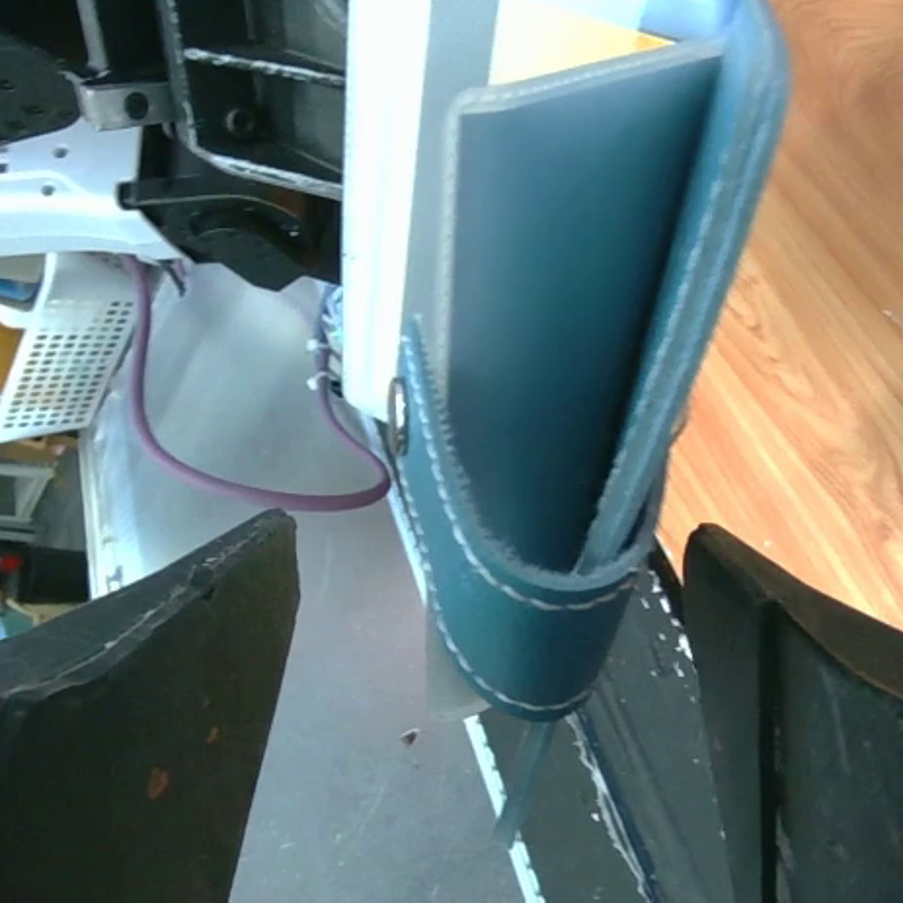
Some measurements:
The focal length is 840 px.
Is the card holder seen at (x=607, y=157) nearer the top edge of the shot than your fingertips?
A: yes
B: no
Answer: A
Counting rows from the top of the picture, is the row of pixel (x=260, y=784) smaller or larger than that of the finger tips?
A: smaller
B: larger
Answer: B
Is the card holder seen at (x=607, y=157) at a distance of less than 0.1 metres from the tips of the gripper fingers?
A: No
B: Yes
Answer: B
